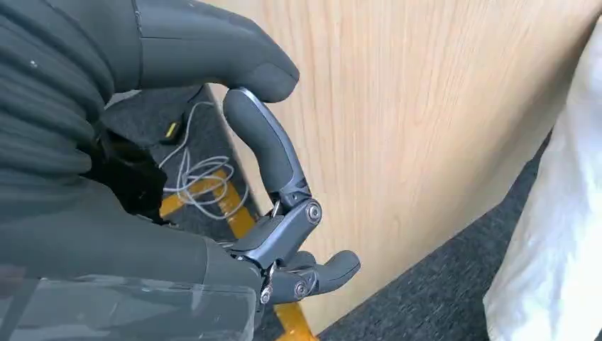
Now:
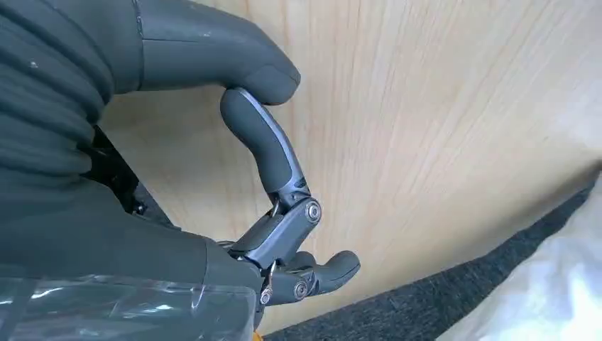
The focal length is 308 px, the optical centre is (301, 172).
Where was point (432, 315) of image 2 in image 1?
[473, 268]
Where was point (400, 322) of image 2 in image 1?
[441, 283]
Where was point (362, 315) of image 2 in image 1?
[403, 286]
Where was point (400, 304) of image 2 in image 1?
[436, 266]
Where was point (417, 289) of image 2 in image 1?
[447, 248]
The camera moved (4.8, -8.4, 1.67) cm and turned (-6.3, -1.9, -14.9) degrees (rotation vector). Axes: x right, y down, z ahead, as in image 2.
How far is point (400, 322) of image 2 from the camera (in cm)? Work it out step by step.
Match in image 1: (441, 283)
Lens distortion: small
With the camera's turn undone = (441, 283) rotated by (6.3, 1.9, 14.9) degrees = (419, 280)
Shift in y = 280 - 322 = -42 px
Pixels from centre = 280 - 172 = 108 px
Depth = (focal length * move down - pixels from centre * move ahead) / shift = (308 * (-8.4) - 108 * 1.67) / (-42) = (-2587.2 - 180.36) / (-42) = -2767.56 / (-42) = 65.9 cm
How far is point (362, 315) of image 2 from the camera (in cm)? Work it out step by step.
Match in image 1: (403, 286)
Lens distortion: small
With the camera's turn undone = (403, 286) rotated by (6.3, 1.9, 14.9) degrees = (383, 273)
Shift in y = 273 - 315 = -42 px
Pixels from centre = 273 - 172 = 101 px
Depth = (focal length * move down - pixels from centre * move ahead) / shift = (308 * (-8.4) - 101 * 1.67) / (-42) = (-2587.2 - 168.67) / (-42) = -2755.87 / (-42) = 65.6 cm
